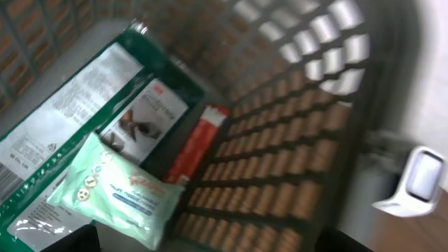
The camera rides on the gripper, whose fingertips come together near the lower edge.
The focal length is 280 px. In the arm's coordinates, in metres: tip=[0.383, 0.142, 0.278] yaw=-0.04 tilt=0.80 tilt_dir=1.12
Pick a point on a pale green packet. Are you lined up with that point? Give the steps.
Pale green packet: pixel (106, 189)
Where the gripper would land if lowered straight down: (122, 222)
Gap right in the image ≈ -0.020 m
Gap up in the image ≈ 0.035 m
Image right, in the arm's axes = (cos(yaw), sin(yaw)) = (cos(-0.04), sin(-0.04)) = (0.999, -0.040)
Image up, in the arm's axes = (-sin(yaw), cos(yaw)) = (0.040, 0.999)
Move = gap right × image right + gap up × image up = -0.020 × (0.999, -0.040) + 0.035 × (0.040, 0.999) = (-0.019, 0.036) m
Goal = tip + move = (0.383, 0.142) + (-0.019, 0.036) = (0.364, 0.178) m
Length of the move = √((-0.019)² + 0.036²) = 0.041 m
Lined up (within 0.02 m)? 0.041 ≥ 0.02, so no
